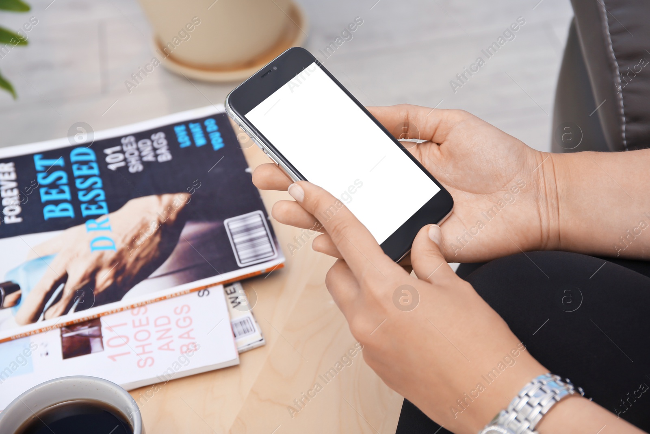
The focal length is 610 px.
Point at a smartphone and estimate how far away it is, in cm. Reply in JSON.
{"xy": [339, 149], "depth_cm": 32.9}
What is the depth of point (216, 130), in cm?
36.4
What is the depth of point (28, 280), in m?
0.309
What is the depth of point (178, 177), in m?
0.346
